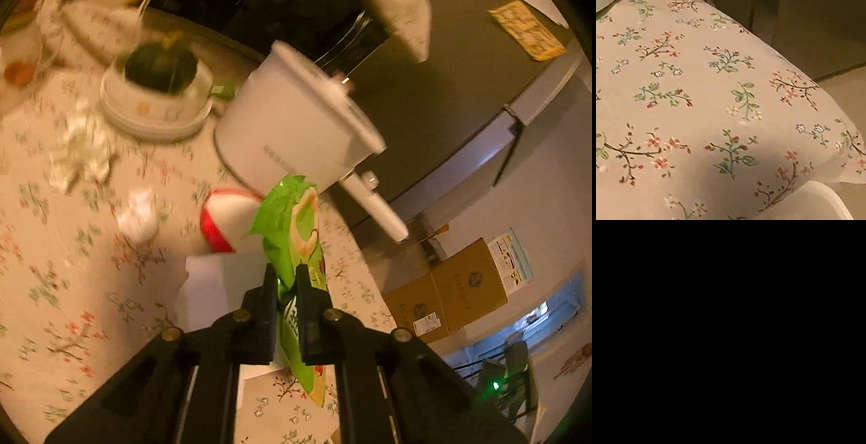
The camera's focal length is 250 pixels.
[request] How much distance separates the camera from the spot at pixel x=645, y=71?
[reply] 248 mm
[request] Estimate how far from the lens the spot at pixel x=834, y=73 is.
[reply] 775 mm
[request] How far is it from the spot at pixel x=732, y=44 over to the spot at pixel x=839, y=22?
[reply] 379 mm
[request] Say the depth of the spot at pixel x=740, y=110.
[reply] 224 mm
[request] Pick the nearer of the spot at pixel x=732, y=44 and the spot at pixel x=839, y=22.
[reply] the spot at pixel x=732, y=44
